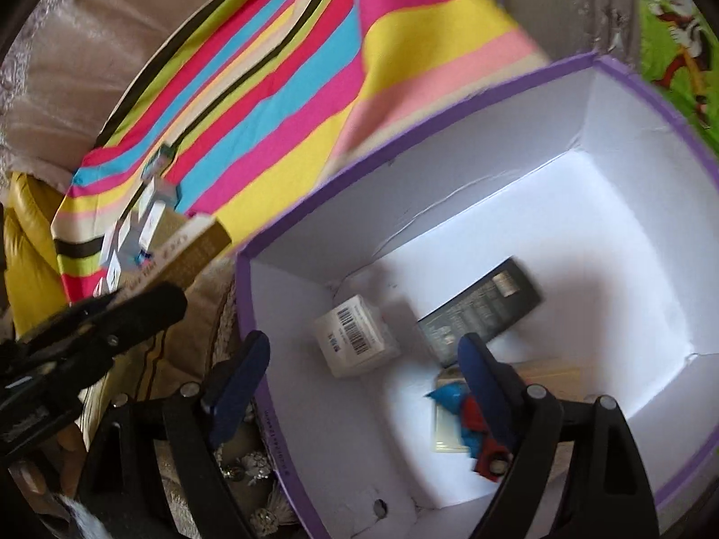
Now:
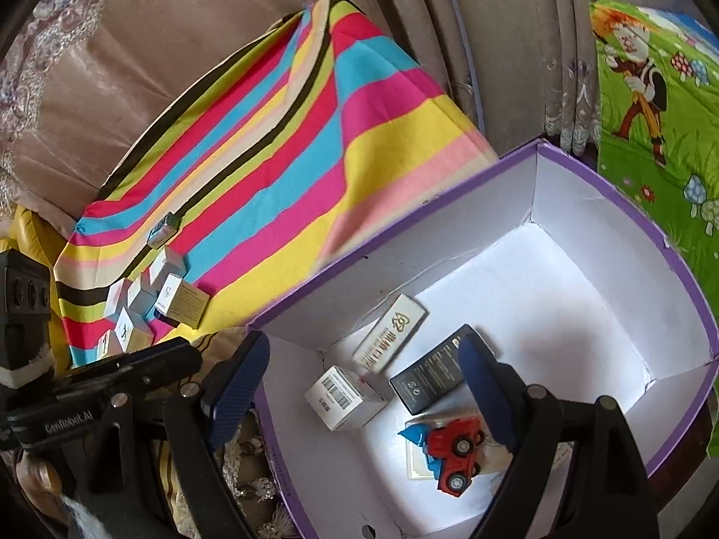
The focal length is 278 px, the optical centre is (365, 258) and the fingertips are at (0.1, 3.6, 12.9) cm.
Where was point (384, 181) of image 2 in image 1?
[415, 71]
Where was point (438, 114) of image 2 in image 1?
[480, 8]
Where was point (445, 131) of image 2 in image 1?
[489, 25]
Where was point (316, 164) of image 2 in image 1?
[327, 64]
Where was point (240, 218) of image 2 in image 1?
[237, 134]
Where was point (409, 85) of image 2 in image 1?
out of view
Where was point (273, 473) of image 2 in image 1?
[266, 446]
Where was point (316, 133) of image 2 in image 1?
[328, 35]
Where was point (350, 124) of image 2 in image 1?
[369, 9]
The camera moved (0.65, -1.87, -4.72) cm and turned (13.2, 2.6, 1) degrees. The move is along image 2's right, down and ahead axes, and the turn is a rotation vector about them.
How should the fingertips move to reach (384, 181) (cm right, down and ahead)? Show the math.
Match in image 1: (415, 71)
Lens distortion: too large to triangulate
Estimated depth ~ 20.1 cm
Right of the camera ~ 1.5 cm
Down from the camera ~ -5.7 cm
Offset = (right, down, depth) - fingertips = (1.5, -5.7, 20.1) - (0.1, 3.6, 12.9) = (1.4, -9.3, 7.2) cm
Between the fingers? no
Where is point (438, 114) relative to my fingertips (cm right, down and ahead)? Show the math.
Match in image 1: (480, 8)
Lens distortion: too large to triangulate
Estimated depth ~ 20.7 cm
Right of the camera ~ 6.3 cm
Down from the camera ~ -12.2 cm
Offset = (right, down, depth) - fingertips = (6.3, -12.2, 20.7) - (0.1, 3.6, 12.9) = (6.2, -15.8, 7.8) cm
Between the fingers? no
